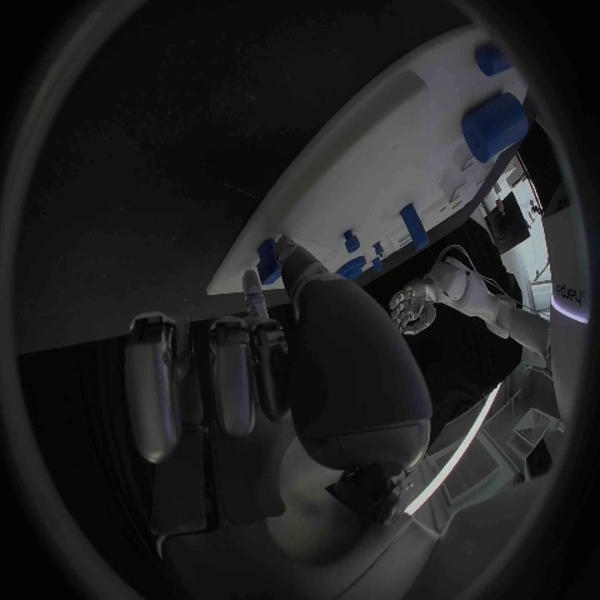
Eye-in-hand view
Input: How much distance separates the camera from the point at (334, 139)?
Output: Around 71 millimetres.
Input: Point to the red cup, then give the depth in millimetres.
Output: Not in this picture.
Input: Locate the board and estimate the distance from the camera (millimetres).
Output: (375, 164), 80 millimetres
